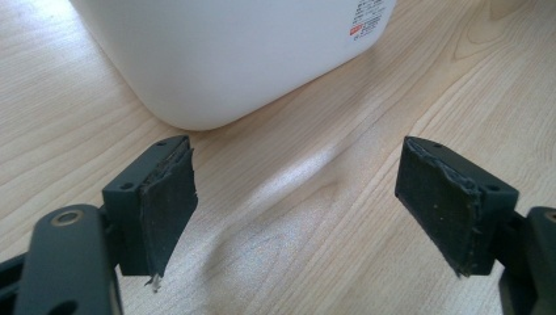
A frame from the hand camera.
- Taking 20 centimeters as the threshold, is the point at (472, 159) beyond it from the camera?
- no
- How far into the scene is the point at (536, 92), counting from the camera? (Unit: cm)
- The camera is 18.7 centimeters from the point at (536, 92).
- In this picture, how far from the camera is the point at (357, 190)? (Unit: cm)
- It's roughly 14.4 centimeters from the lens.
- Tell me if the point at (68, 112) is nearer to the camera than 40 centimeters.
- yes
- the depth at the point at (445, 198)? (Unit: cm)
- About 8.0 centimeters from the camera.
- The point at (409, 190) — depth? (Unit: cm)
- Around 9.8 centimeters.
